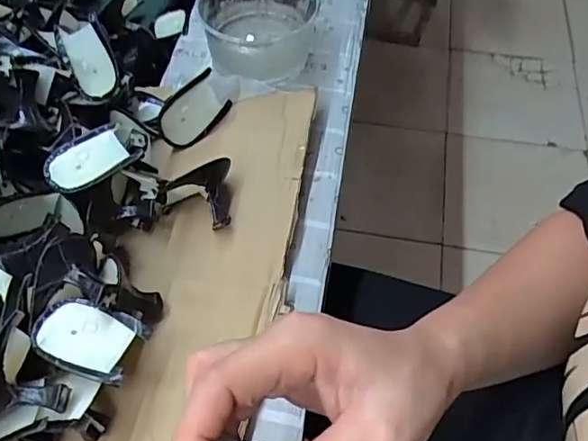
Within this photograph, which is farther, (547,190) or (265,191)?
(547,190)

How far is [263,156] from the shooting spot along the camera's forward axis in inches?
19.11

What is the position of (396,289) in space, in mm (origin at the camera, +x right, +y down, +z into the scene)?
(103, 69, 558)

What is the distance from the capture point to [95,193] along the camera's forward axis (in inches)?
16.48

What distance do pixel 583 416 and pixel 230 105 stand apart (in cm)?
37.9

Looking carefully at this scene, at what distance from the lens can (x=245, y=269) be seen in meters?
0.425

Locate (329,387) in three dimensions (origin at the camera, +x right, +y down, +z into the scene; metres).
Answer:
(0.014, 0.069, 0.230)

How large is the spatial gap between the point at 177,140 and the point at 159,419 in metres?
0.243

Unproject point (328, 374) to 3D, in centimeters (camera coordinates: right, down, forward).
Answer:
(1.4, 6.4, 22.9)

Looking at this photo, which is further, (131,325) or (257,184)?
(257,184)

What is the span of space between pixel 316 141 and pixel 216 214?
13.1cm

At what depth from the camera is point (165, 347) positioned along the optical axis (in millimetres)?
385

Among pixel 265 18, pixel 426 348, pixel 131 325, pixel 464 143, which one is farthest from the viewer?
pixel 464 143

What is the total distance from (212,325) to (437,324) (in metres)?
0.172

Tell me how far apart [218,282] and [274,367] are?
8.18 inches

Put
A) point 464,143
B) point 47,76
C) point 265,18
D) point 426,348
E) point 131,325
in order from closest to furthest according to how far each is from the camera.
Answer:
point 426,348
point 131,325
point 47,76
point 265,18
point 464,143

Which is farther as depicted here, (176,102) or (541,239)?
(176,102)

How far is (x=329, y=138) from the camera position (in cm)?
51.8

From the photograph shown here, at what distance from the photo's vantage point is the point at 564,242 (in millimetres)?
356

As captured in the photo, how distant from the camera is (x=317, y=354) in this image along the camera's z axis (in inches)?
8.93

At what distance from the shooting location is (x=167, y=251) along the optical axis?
1.437 feet

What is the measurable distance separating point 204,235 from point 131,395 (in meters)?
0.135

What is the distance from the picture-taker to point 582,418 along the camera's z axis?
0.767 ft
